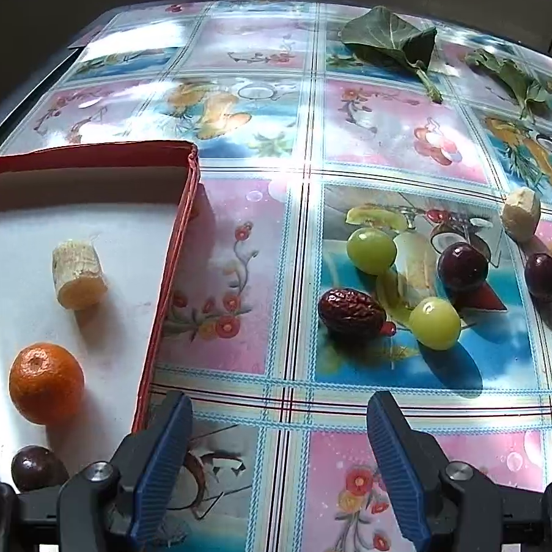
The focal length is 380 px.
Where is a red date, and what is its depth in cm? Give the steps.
Location: (350, 308)
Edges: (318, 311), (385, 316)
Span in the image = √((385 − 318)² + (316 − 311)²) = 67 px
True span ≈ 3.1 cm
Distance = focal length × true span ÷ span in the image = 380 × 3.1 ÷ 67 = 17.6 cm
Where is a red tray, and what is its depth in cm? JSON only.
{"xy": [166, 277], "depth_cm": 15.9}
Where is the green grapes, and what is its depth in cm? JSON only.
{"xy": [434, 321], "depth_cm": 16.3}
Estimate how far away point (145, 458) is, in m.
0.082
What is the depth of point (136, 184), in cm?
22.4
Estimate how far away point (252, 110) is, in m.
0.275
